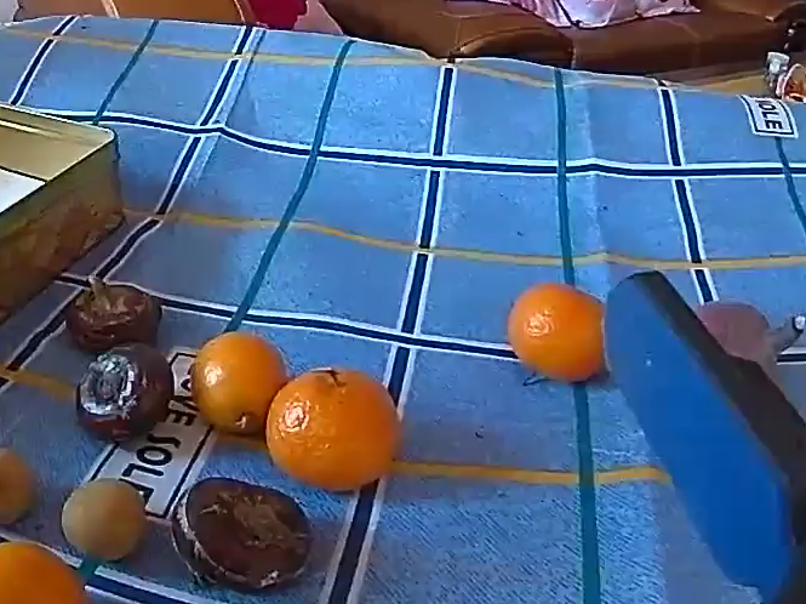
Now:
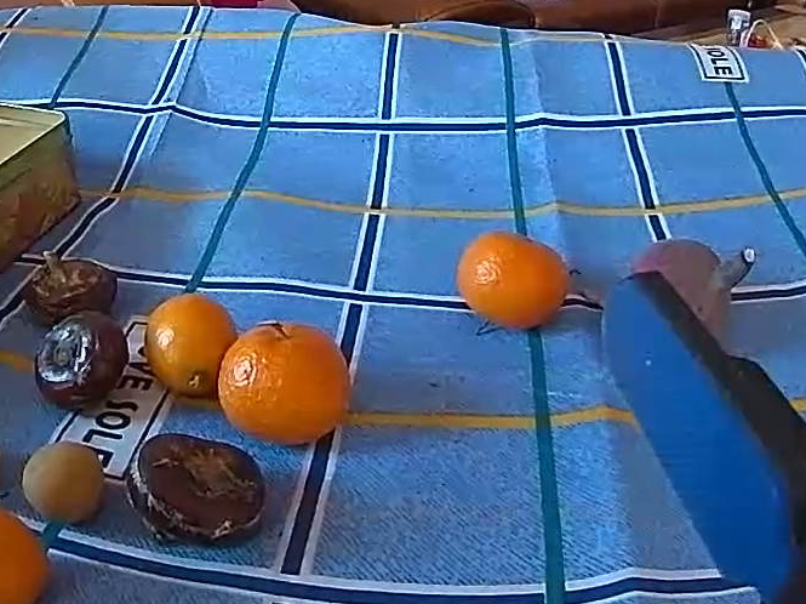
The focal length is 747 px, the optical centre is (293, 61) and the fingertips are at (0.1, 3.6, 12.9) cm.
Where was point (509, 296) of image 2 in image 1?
[558, 348]
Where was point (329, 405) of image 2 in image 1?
[377, 453]
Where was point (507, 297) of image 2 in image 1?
[556, 349]
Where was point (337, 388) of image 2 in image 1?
[387, 437]
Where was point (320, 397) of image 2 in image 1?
[370, 445]
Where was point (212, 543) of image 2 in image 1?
[255, 591]
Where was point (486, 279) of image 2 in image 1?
[538, 331]
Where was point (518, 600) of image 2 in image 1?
out of view
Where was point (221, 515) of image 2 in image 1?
[269, 565]
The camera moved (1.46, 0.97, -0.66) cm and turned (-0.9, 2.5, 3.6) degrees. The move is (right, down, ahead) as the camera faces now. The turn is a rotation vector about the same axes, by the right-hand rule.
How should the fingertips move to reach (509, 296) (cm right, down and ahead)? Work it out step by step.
Same point in image 1: (558, 348)
Lens distortion: too large to triangulate
Depth ≈ 28.1 cm
Right of the camera ≈ 8.7 cm
Down from the camera ≈ 9.5 cm
Offset = (right, down, depth) − fingertips = (8.7, 9.5, 28.1) − (0.1, 3.6, 12.9) = (8.6, 5.9, 15.2) cm
Between the fingers? no
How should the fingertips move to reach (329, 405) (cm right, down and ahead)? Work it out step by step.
Same point in image 1: (377, 453)
Lens distortion: too large to triangulate
Depth ≈ 23.2 cm
Right of the camera ≈ 1.2 cm
Down from the camera ≈ 11.6 cm
Offset = (right, down, depth) − fingertips = (1.2, 11.6, 23.2) − (0.1, 3.6, 12.9) = (1.1, 8.0, 10.3) cm
Between the fingers? no
